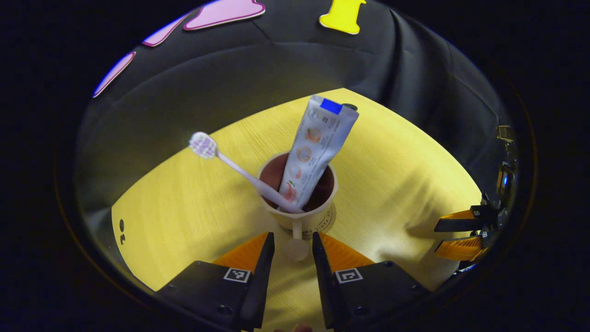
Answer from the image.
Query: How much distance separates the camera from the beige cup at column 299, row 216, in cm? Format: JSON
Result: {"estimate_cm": 12.0}
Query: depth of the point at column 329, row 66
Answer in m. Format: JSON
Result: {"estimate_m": 0.317}
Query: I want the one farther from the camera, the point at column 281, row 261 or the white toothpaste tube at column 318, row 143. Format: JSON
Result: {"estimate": "point at column 281, row 261"}
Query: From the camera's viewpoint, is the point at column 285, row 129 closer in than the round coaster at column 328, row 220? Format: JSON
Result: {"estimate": false}
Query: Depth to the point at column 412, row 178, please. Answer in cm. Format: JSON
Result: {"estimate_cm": 21.4}
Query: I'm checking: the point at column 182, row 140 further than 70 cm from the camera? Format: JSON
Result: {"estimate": false}
